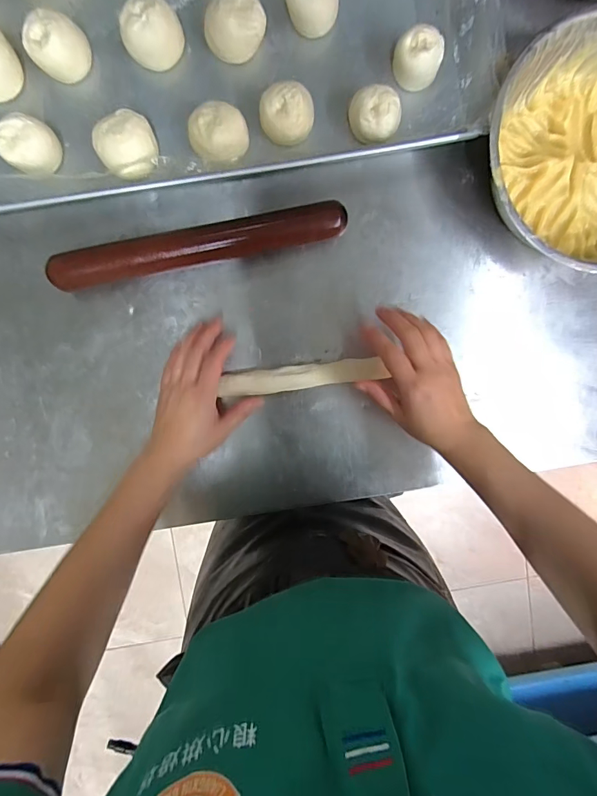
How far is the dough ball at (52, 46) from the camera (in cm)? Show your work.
Edges: (27, 15), (87, 75)
Actual size ≈ 8.9 cm
Size in the image = √((87 - 27)² + (75 - 15)²) = 85 px
Focal length ≈ 400 px
Depth = focal length × actual size / size in the image = 400 × 8.9 / 85 = 41.9 cm
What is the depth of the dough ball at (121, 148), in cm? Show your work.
Edges: (125, 108), (125, 179)
Actual size ≈ 7.6 cm
Size in the image = 179 - 108 = 71 px
Depth = focal length × actual size / size in the image = 400 × 7.6 / 71 = 42.8 cm
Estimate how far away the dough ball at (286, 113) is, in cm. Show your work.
Edges: (287, 80), (287, 146)
Actual size ≈ 7.2 cm
Size in the image = 146 - 80 = 66 px
Depth = focal length × actual size / size in the image = 400 × 7.2 / 66 = 43.6 cm
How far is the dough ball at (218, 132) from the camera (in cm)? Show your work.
Edges: (217, 101), (217, 164)
Actual size ≈ 6.9 cm
Size in the image = 164 - 101 = 63 px
Depth = focal length × actual size / size in the image = 400 × 6.9 / 63 = 43.8 cm
